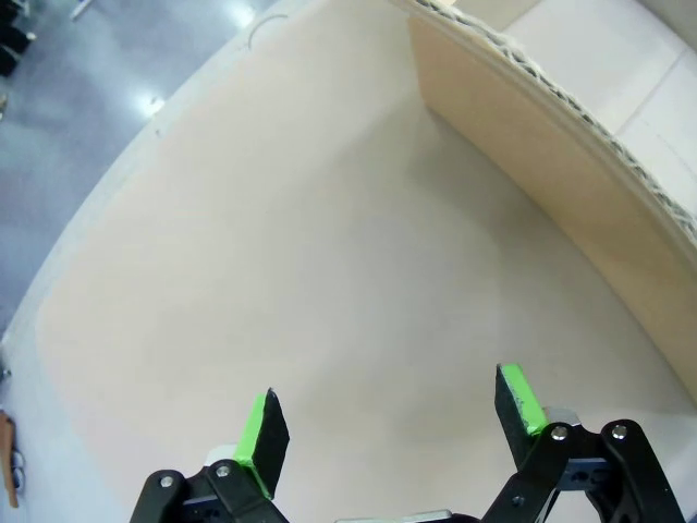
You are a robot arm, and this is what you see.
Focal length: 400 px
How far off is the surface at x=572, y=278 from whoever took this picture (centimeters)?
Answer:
24.9
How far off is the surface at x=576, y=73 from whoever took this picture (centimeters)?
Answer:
25.7
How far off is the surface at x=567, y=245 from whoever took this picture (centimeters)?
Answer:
25.2
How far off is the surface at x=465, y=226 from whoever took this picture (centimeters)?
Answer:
27.0
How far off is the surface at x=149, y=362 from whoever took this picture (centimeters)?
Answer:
32.2
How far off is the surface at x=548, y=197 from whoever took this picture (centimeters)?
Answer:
23.3
